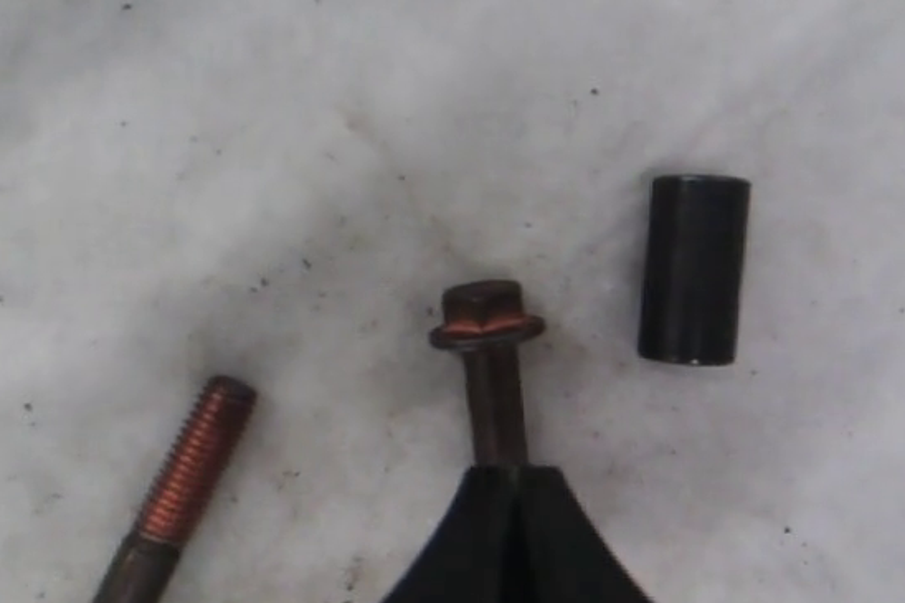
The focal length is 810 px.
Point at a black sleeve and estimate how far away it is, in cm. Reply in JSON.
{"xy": [696, 270], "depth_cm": 14.5}
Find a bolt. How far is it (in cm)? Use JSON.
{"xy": [489, 332], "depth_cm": 13.9}
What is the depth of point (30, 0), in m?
0.134
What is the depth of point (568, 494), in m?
0.105
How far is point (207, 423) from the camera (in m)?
0.136
